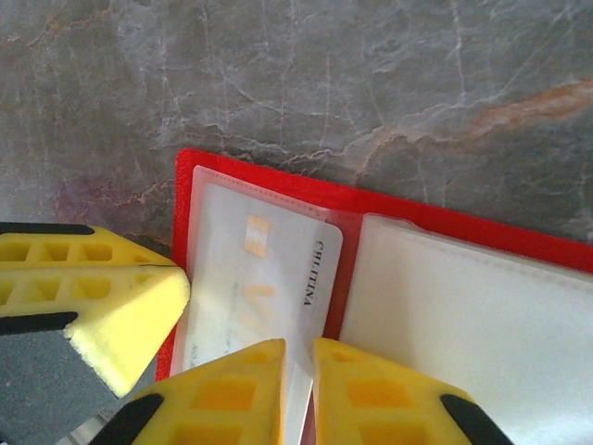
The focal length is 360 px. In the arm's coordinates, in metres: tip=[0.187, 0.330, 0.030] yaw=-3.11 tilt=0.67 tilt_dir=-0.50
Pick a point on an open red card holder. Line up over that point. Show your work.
Open red card holder: at (417, 217)
Where the gripper would land: (310, 349)
Gap right in the image: about 0.024 m
Gap up in the image: about 0.037 m
Image right, in the arm's axes = (cos(yaw), sin(yaw)) = (cos(-3.11), sin(-3.11)) = (-1.000, -0.032)
Image up, in the arm's axes = (-sin(yaw), cos(yaw)) = (0.032, -1.000)
Move = gap right * image right + gap up * image up = 0.024 * (-1.000, -0.032) + 0.037 * (0.032, -1.000) = (-0.023, -0.038) m
Target = tip + move = (0.187, 0.330) + (-0.023, -0.038) = (0.164, 0.292) m
Distance to move = sqrt((-0.023)^2 + (-0.038)^2) = 0.044 m
Lined up to begin with (within 0.02 m)? 0.044 >= 0.02, so no
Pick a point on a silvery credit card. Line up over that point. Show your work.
Silvery credit card: at (259, 279)
Where the gripper would land: (310, 349)
Gap right in the image: about -0.019 m
Gap up in the image: about 0.016 m
Image right, in the arm's axes = (cos(yaw), sin(yaw)) = (cos(-3.11), sin(-3.11)) = (-1.000, -0.032)
Image up, in the arm's axes = (-sin(yaw), cos(yaw)) = (0.032, -1.000)
Move = gap right * image right + gap up * image up = -0.019 * (-1.000, -0.032) + 0.016 * (0.032, -1.000) = (0.020, -0.015) m
Target = tip + move = (0.187, 0.330) + (0.020, -0.015) = (0.207, 0.315) m
Distance to move = sqrt(0.020^2 + (-0.015)^2) = 0.025 m
Lined up to begin with (within 0.02 m)? 0.025 >= 0.02, so no
